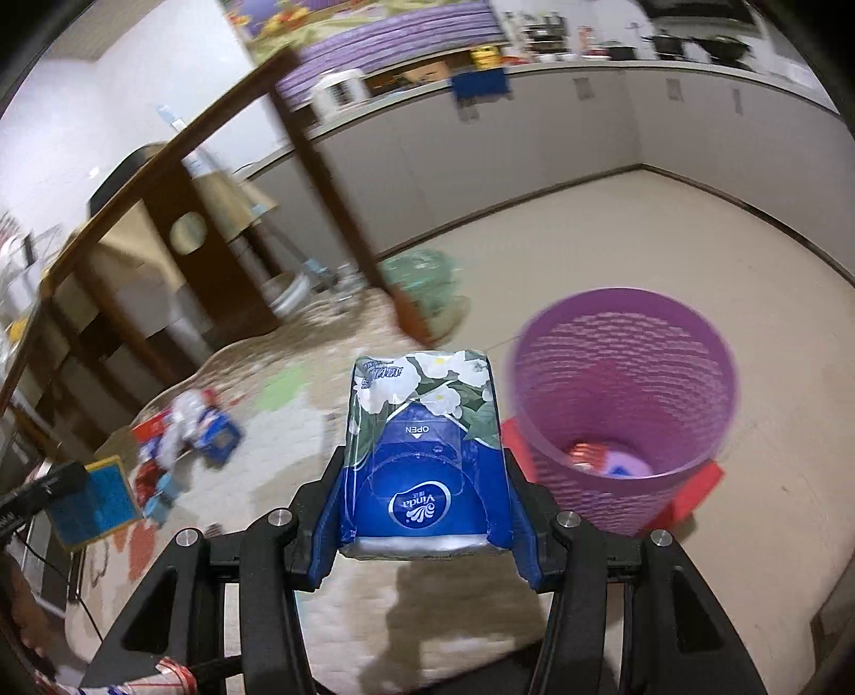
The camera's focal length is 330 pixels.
Q: With the blue Vinda tissue pack as the goal, is the required motion of the purple basket at x=621, y=368 to the left or to the right in the image?
A: left
Q: If someone dragged the blue Vinda tissue pack to the purple basket at x=621, y=368, would that drag bring the object closer to the camera or farther from it?
A: farther
Q: Is the blue Vinda tissue pack too wide to fit between the fingers when they open to 0.03 meters?
A: Yes
Q: If the robot picked up the purple basket at x=621, y=368 and carried it over to the blue Vinda tissue pack, would it move up or down in the image?
A: down
